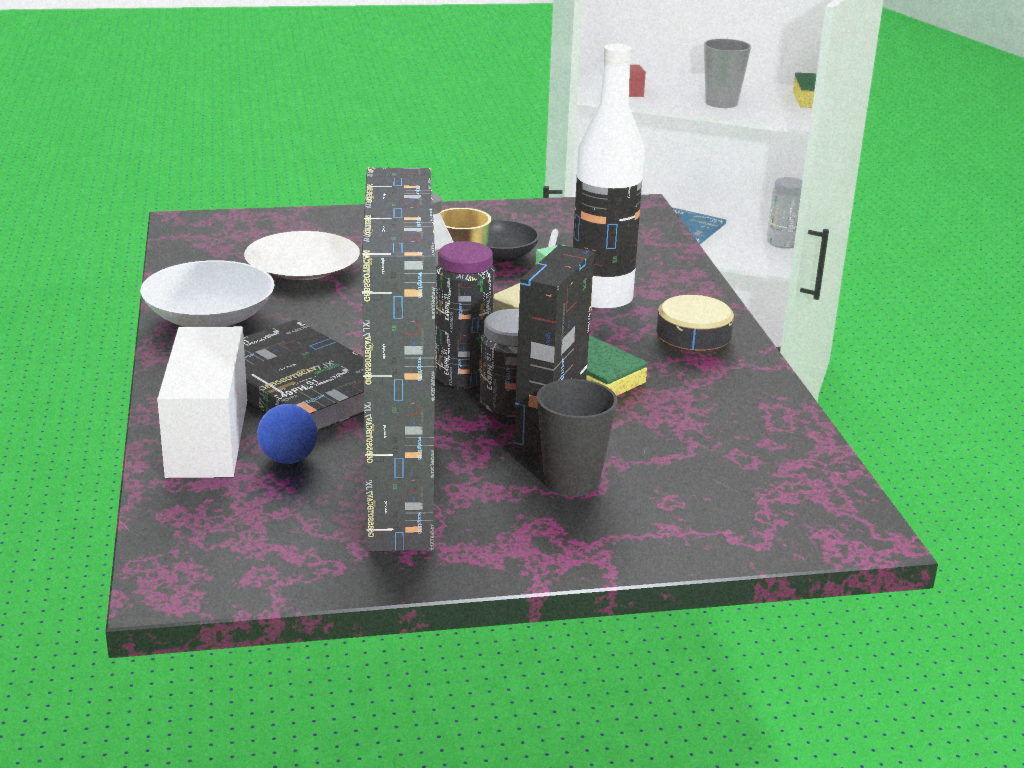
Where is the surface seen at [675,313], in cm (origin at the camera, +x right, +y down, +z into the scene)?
(18.3, -7.9, 164.3)

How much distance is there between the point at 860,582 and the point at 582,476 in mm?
265

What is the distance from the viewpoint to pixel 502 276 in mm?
1805

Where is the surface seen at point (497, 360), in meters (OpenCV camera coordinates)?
(-0.014, -0.023, 1.461)

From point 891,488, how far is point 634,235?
4.090 ft

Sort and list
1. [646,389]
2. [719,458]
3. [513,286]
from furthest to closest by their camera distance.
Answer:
[513,286] > [646,389] > [719,458]

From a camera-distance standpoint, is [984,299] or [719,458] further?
[984,299]

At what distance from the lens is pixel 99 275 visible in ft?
11.470

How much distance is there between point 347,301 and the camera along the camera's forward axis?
1.726 m

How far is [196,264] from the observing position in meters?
1.721

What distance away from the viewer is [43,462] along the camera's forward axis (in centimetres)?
274.0

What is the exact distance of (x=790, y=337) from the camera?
2.602 m

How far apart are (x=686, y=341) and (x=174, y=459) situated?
1.924 ft

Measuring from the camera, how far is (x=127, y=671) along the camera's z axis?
2218 mm

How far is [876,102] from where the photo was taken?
16.219ft

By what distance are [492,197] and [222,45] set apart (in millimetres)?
1769

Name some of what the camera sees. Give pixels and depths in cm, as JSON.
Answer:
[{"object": "bowl", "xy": [511, 239], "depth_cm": 189.1}, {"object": "can", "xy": [695, 323], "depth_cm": 162.1}]

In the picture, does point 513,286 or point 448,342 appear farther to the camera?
point 513,286
